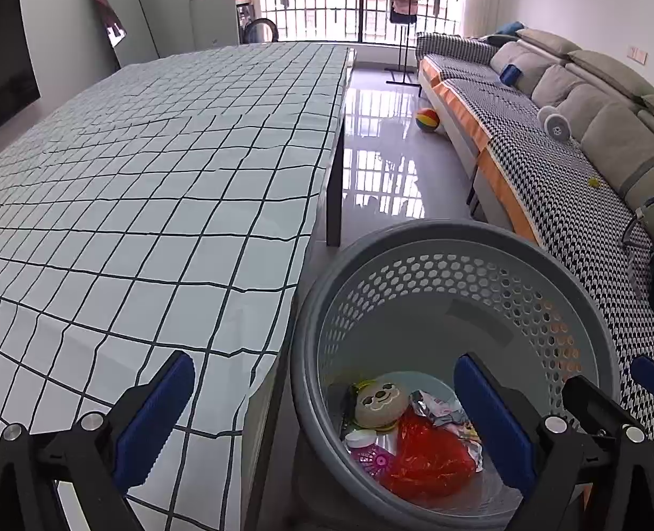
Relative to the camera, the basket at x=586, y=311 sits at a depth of 22.2 centimetres.
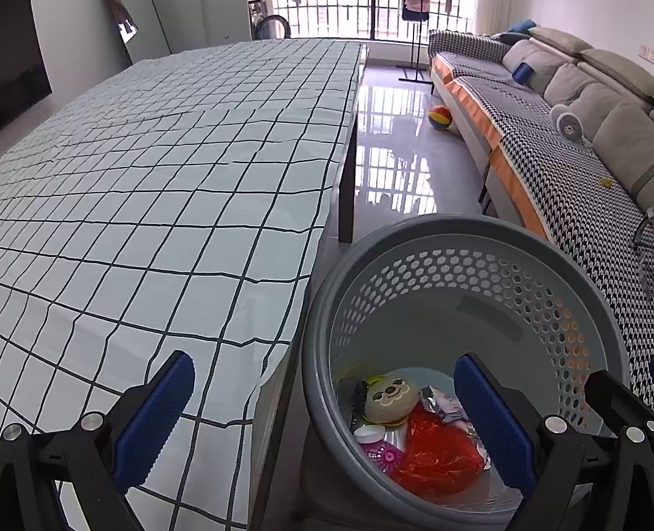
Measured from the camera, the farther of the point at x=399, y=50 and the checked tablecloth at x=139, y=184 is the point at x=399, y=50.
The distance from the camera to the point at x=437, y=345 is 40.1 centimetres.
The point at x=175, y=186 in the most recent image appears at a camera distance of 28.5 centimetres.
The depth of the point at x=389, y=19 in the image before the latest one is 264.7 centimetres.
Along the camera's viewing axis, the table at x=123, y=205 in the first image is 27.0 centimetres out.
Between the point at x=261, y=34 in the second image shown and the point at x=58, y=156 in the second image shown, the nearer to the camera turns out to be the point at x=58, y=156 in the second image shown.
